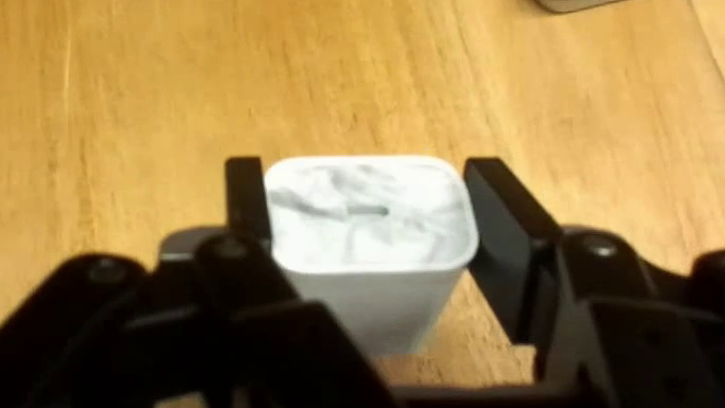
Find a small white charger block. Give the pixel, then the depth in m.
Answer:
[370, 238], 0.161 m

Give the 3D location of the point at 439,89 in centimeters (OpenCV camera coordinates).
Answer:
(2.8, -4.2, 29.4)

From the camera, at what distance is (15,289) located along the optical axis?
253mm

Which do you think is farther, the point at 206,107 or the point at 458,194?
the point at 206,107

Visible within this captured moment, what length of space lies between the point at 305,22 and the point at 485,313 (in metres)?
0.126

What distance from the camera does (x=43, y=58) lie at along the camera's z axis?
0.924 ft

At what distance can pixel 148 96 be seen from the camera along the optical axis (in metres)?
0.281

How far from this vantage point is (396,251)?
16.0 cm

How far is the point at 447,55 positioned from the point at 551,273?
0.178 m

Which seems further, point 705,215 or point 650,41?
point 650,41

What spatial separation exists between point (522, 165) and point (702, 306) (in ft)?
0.533

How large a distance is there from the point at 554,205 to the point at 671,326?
0.181 metres

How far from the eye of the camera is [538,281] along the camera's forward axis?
0.139 metres

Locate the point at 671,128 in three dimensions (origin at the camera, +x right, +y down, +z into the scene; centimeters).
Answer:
(10.8, -2.7, 29.7)

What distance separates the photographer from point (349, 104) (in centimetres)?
28.8

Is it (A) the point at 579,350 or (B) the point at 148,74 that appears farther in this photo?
(B) the point at 148,74

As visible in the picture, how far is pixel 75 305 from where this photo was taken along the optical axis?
0.105 m

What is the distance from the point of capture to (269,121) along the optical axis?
283 millimetres
